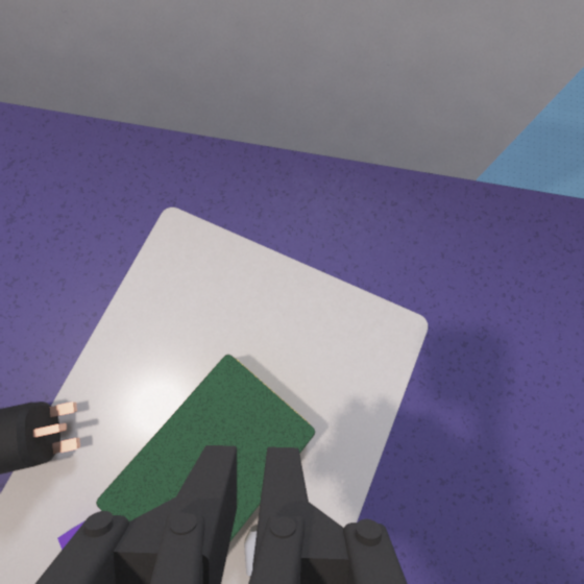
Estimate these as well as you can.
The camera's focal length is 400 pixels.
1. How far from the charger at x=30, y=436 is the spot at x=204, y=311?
12.3 centimetres
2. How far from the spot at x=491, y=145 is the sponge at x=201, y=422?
52.5 centimetres
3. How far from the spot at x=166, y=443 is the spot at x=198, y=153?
21.0 centimetres
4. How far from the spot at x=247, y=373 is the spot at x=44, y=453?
12.8 centimetres
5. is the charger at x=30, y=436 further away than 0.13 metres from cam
yes
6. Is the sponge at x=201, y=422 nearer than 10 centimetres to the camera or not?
no
